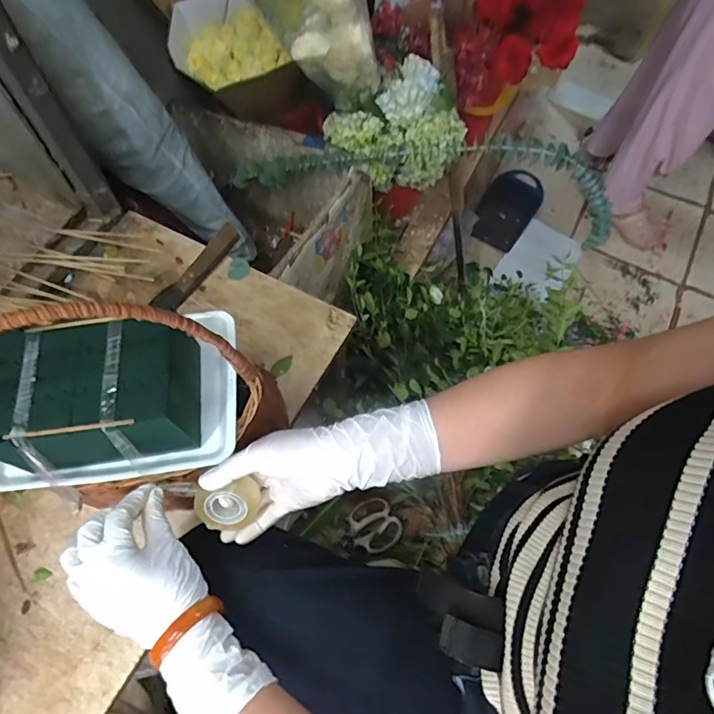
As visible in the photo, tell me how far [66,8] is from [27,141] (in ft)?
0.639

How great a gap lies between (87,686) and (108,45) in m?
0.858

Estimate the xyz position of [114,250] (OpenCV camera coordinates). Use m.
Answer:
(-0.371, -0.164, 0.742)

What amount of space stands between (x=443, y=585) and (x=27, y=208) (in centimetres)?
81.6

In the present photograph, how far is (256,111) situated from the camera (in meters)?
1.083

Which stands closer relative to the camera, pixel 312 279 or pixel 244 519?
pixel 244 519

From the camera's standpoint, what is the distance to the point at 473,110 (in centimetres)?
117.1

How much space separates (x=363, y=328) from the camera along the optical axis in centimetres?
97.9

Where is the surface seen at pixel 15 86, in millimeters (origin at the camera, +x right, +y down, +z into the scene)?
(-407, -323, 576)

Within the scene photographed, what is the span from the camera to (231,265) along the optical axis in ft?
2.397

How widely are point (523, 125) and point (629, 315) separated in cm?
108.8

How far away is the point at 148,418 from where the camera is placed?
38.5 centimetres

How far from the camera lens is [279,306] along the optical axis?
688 mm

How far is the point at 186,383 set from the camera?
1.484ft

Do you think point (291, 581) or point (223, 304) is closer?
point (291, 581)

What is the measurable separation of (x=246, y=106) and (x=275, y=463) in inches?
37.29

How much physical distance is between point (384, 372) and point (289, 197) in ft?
1.760

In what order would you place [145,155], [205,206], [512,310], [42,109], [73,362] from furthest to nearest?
[512,310] > [205,206] > [145,155] > [42,109] > [73,362]

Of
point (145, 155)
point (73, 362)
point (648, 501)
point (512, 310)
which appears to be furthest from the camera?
point (512, 310)

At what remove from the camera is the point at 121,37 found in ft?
3.317

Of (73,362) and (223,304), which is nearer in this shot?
(73,362)

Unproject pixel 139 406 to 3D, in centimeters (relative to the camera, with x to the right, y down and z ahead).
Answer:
(-17.4, 4.0, 38.8)

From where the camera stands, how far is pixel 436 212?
1316 millimetres
